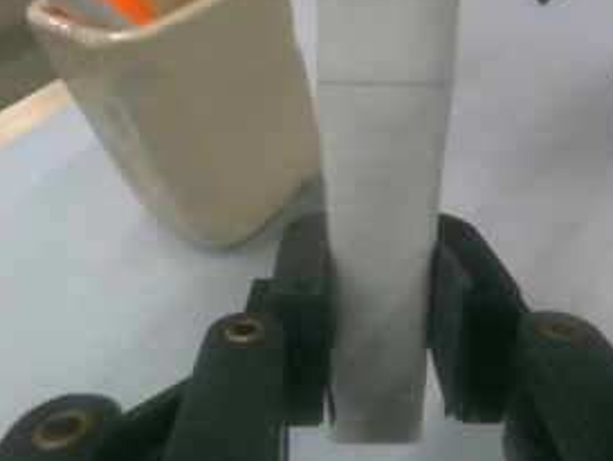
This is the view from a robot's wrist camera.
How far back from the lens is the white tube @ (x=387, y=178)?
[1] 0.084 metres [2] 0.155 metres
[1]

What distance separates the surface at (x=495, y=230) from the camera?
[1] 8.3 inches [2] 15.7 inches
[1]

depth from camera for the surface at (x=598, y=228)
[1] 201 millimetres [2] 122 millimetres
[1]

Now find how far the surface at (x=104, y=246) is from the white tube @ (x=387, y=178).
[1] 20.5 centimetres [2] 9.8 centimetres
[1]

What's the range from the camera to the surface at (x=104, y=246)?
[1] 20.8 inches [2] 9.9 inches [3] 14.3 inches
[2]

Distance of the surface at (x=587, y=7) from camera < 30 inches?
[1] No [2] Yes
[2]

